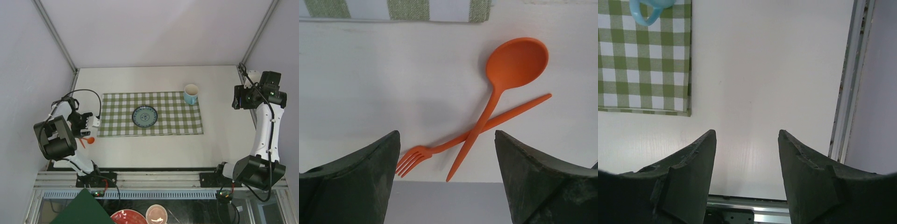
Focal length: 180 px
Which is nearer to the camera, would you say: the orange spoon at <516, 63> or the orange fork at <519, 109>?
Answer:
The orange spoon.
The spot at pixel <392, 137> or the spot at pixel <546, 199>, farther from camera?
Answer:
The spot at pixel <392, 137>.
I need to know which is nearer the camera, the spot at pixel <501, 21> or the spot at pixel <536, 136>.
Answer:
The spot at pixel <501, 21>.
Roughly how far is the orange fork at <519, 109> from the orange spoon at <516, 63> in the actual scene in cm? Round it.
Answer:
~5 centimeters.
Looking at this photo, is the spot at pixel <421, 27> or the spot at pixel <443, 108> farther from where the picture was taken?
Answer:
The spot at pixel <443, 108>.
